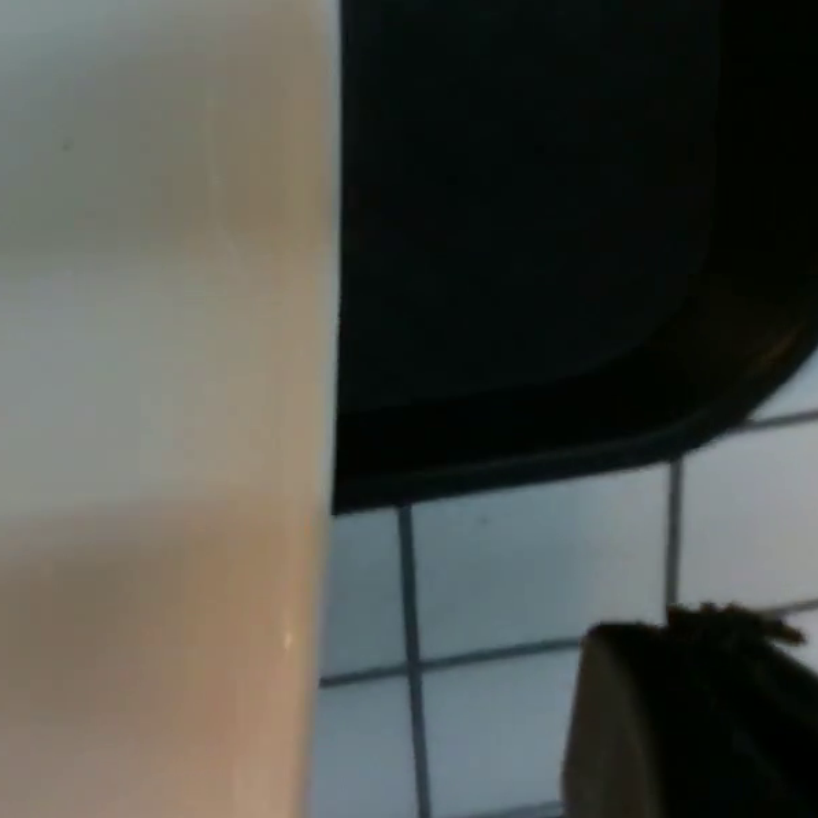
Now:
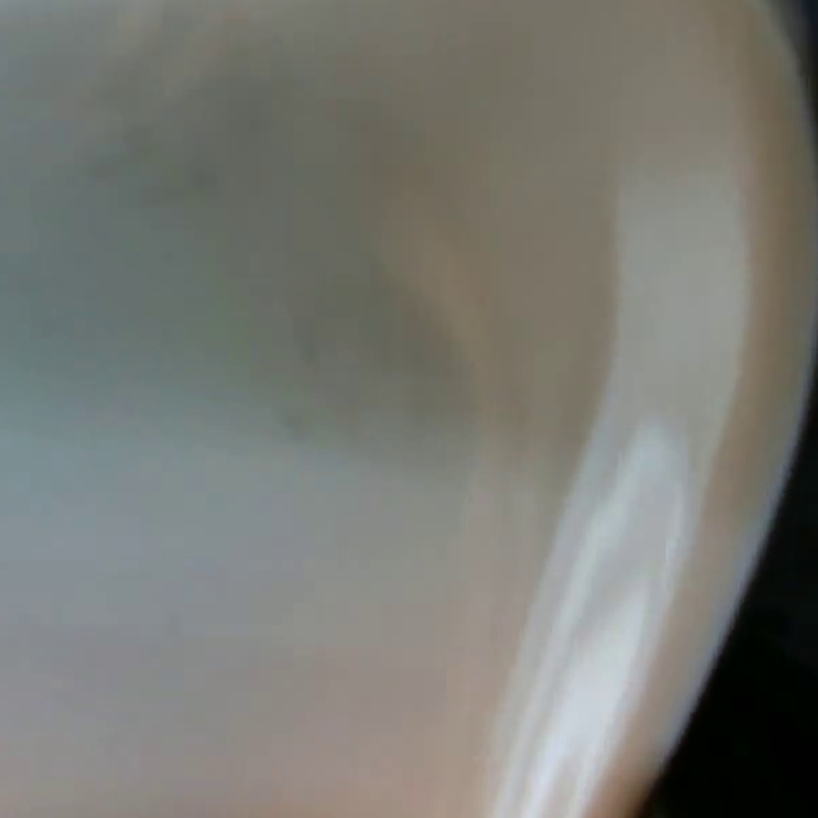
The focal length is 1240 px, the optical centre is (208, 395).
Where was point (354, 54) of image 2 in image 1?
out of view
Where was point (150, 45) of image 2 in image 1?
out of view
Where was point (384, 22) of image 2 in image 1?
out of view
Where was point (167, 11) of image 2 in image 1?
out of view
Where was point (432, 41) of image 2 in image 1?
out of view
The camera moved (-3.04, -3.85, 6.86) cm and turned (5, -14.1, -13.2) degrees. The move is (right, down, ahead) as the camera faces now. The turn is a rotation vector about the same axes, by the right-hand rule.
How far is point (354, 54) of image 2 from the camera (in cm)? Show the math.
Same point in image 1: out of view, so can't triangulate
Depth by eye ≈ 10.5 cm
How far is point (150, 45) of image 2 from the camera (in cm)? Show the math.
Same point in image 1: out of view, so can't triangulate
Depth by eye ≈ 10.8 cm
